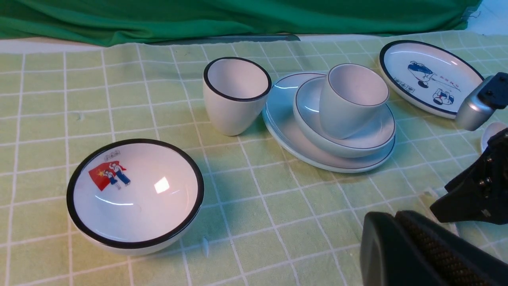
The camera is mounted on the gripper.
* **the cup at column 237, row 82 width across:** 7.1cm.
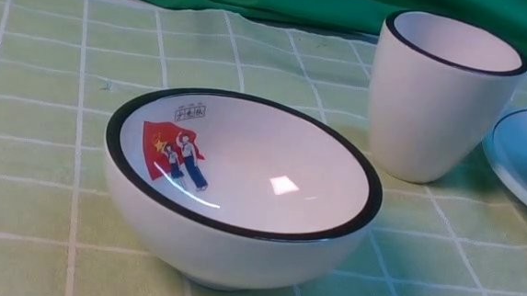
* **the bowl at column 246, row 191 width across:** 11.1cm.
